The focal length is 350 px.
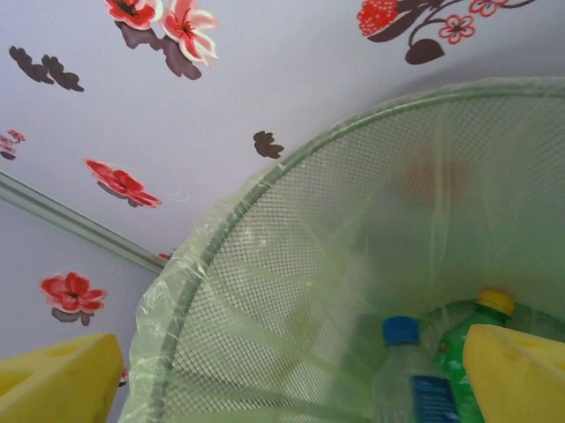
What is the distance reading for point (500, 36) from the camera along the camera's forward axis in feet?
0.74

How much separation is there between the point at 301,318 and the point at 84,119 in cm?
33.2

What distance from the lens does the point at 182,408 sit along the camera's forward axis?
185 millimetres

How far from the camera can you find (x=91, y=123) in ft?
1.30

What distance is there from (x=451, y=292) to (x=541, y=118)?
0.743ft

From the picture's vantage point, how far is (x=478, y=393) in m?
0.09

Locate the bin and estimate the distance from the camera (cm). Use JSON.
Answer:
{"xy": [265, 291], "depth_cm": 24.7}

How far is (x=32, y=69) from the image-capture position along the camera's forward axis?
342 millimetres

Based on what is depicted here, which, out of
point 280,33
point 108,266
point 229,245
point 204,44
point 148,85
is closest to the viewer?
point 229,245

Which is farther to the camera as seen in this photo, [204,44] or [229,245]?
[204,44]

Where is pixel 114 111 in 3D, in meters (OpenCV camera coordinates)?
(-0.185, -0.109, 0.371)

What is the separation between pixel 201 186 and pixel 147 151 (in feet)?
0.27

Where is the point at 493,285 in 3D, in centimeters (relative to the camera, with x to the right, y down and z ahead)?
(19.1, 6.8, 31.2)

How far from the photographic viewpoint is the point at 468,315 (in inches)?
13.67

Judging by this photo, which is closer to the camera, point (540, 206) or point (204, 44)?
point (540, 206)

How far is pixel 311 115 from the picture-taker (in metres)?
0.32

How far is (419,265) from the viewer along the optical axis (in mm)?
307

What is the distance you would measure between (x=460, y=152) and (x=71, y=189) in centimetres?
57.1
